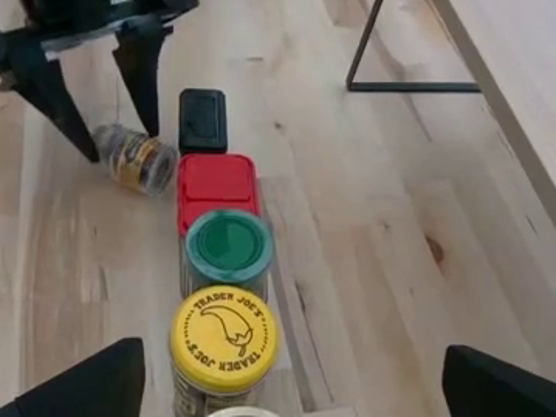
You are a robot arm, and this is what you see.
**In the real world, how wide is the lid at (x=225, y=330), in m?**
It's about 0.046 m across.

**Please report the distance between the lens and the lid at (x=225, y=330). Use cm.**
Approximately 22.1 cm.

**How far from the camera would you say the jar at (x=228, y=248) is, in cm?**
Close to 24.9 cm.

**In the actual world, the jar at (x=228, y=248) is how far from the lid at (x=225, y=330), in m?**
That's roughly 0.047 m.

